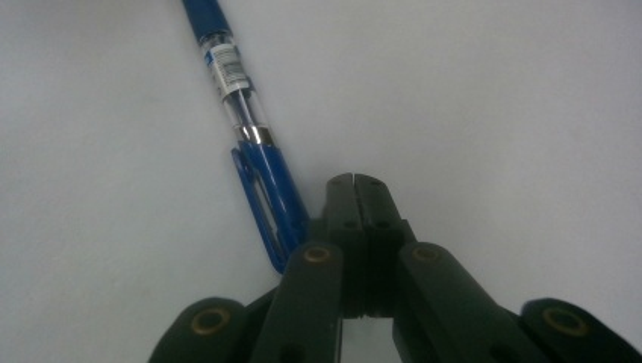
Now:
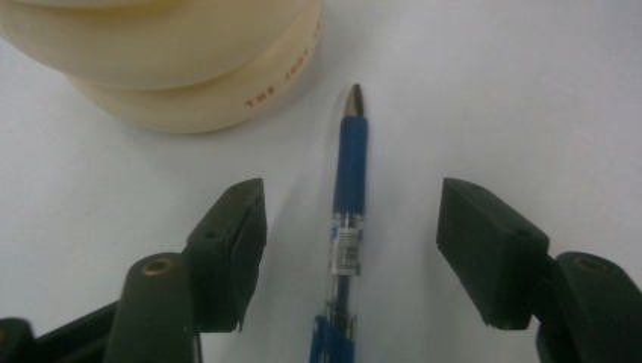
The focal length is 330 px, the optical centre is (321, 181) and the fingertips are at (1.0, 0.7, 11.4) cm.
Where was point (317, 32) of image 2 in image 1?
out of view
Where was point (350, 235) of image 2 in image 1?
[226, 50]
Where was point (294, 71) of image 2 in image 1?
out of view
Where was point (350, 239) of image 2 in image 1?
[228, 55]
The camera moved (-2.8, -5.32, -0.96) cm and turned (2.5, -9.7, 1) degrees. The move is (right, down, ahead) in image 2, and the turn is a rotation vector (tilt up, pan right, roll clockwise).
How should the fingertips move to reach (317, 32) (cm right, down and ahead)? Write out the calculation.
Match in image 1: out of view, so can't triangulate
Estimated depth ≈ 12.8 cm
Right of the camera = (x - centre x) * depth / focal length = (317 - 321) * 12.8 / 330 = -0.2 cm
Down from the camera = (y - centre y) * depth / focal length = (32 - 181) * 12.8 / 330 = -5.8 cm
Offset = (right, down, depth) - fingertips = (-0.2, -5.8, 12.8) - (1.0, 0.7, 11.4) = (-1.2, -6.5, 1.4) cm
Would closing now pinch that exact spot? no
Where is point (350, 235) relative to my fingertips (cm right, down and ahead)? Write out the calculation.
Match in image 1: (226, 50)
Lens distortion: small
With the camera's turn undone = (226, 50) rotated by (-2.5, 9.7, -1) degrees = (283, 72)
Shift in y = 72 - 235 = -163 px
Pixels from centre = 72 - 181 = -109 px
Depth = (focal length * move down - pixels from centre * move ahead) / shift = (330 * (-5.32) - (-109) * (-0.96)) / (-163) = (-1755.6 - 104.64) / (-163) = -1860.24 / (-163) = 11.4 cm
Right of the camera = (x - centre x) * depth / focal length = (350 - 321) * 11.4 / 330 = 1.0 cm
Down from the camera = (y - centre y) * depth / focal length = (235 - 181) * 11.4 / 330 = 1.9 cm
Offset = (right, down, depth) - fingertips = (1.0, 1.9, 11.4) - (1.0, 0.7, 11.4) = (0.0, 1.2, 0.0) cm
Would closing now pinch that exact spot? maybe
